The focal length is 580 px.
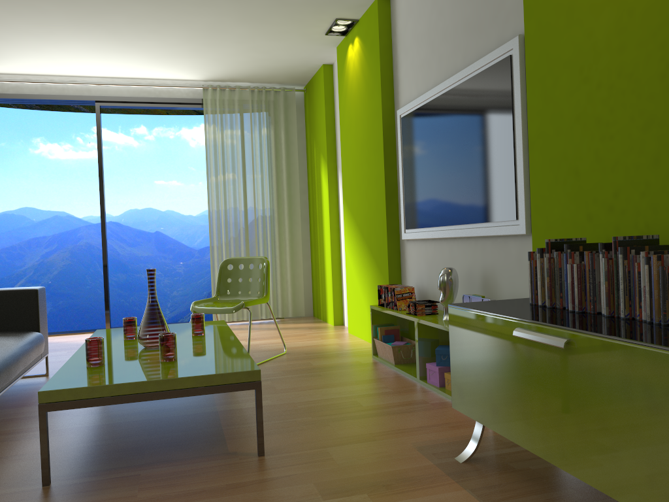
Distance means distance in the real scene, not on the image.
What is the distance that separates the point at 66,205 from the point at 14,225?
101 cm

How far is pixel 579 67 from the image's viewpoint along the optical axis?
2227 millimetres

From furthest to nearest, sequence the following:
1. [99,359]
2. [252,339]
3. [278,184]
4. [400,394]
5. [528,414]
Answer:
[278,184] > [252,339] > [400,394] > [99,359] > [528,414]

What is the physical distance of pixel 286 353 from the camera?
4.49m

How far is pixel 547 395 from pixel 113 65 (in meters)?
5.27

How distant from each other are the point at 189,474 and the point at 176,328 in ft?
5.14

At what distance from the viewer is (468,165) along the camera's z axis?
127 inches

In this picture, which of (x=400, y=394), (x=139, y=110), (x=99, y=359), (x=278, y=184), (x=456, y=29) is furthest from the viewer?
(x=139, y=110)

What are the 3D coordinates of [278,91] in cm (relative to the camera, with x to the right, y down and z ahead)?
(-63, -179, 649)

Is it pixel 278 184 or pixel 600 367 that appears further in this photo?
pixel 278 184

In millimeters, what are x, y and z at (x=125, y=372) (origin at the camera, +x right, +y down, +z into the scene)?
(-854, 494, 2363)

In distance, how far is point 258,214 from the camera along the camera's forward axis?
6.43 meters

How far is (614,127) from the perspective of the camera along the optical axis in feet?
6.77

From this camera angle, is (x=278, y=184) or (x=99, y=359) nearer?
(x=99, y=359)

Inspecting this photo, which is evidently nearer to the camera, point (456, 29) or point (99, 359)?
point (99, 359)

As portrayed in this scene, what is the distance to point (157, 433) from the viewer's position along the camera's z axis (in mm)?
2659

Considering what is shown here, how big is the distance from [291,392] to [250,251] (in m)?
3.27

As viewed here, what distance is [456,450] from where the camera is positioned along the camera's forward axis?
2.28 m

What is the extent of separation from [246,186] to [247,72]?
1.21 meters

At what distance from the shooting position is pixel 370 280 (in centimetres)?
471

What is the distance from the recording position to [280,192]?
649cm

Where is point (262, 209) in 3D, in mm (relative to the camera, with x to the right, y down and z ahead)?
(-792, -459, 6415)

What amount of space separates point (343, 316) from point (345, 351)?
1422 millimetres
